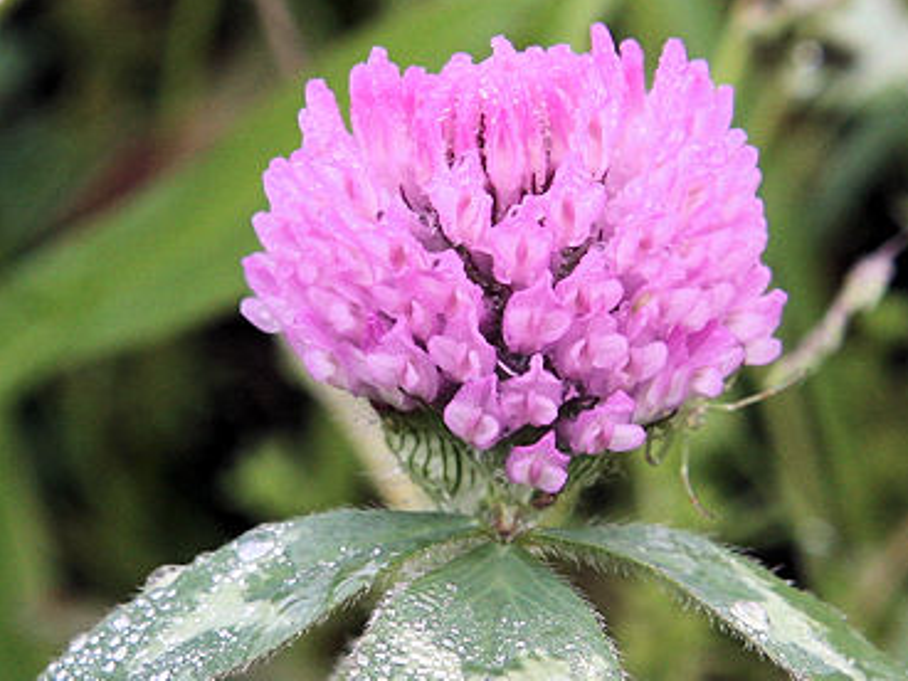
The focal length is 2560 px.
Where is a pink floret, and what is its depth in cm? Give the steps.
Location: (524, 247)
Opposite edges: (257, 233), (761, 252)
Apparent size = sqrt((761 - 257)^2 + (252 - 233)^2) = 504 px
Actual size ≈ 2.3 cm
Distance = focal length * actual size / apparent size = 2560 * 2.3 / 504 = 11.7 cm
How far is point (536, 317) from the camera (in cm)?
11.3
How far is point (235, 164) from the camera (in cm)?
18.2
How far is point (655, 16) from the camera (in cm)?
20.6
